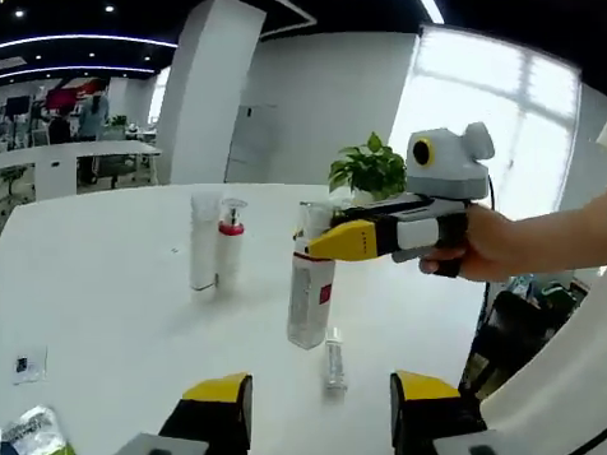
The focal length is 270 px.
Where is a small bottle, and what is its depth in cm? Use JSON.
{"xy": [311, 277], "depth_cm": 19.8}
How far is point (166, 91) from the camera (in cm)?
224.9
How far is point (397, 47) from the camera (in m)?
2.14
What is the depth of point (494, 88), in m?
1.75
